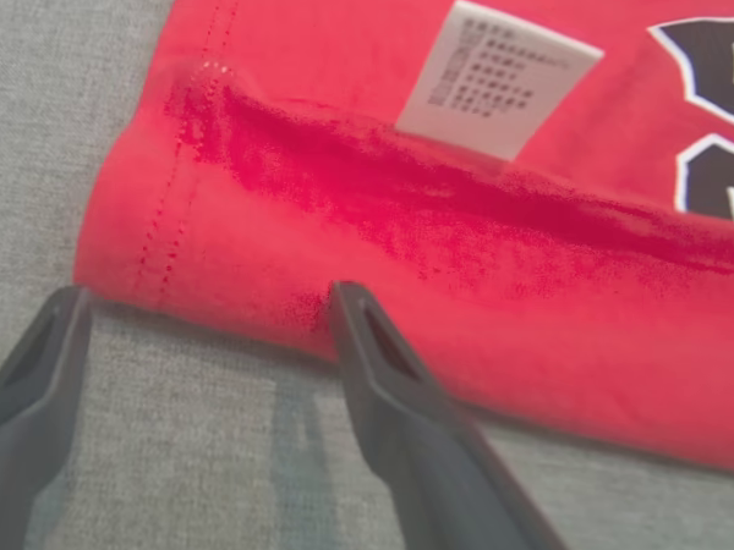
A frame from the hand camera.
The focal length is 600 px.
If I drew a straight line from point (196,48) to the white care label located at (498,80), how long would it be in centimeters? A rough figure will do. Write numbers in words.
eight centimetres
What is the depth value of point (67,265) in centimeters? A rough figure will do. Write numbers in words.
twelve centimetres
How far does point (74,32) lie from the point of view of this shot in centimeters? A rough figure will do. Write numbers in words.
fifteen centimetres
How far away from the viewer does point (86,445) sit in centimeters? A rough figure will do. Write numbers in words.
eleven centimetres
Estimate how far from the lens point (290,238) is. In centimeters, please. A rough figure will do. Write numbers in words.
twelve centimetres
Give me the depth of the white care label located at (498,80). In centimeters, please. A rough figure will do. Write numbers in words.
twelve centimetres
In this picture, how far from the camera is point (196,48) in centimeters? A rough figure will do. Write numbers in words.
fifteen centimetres
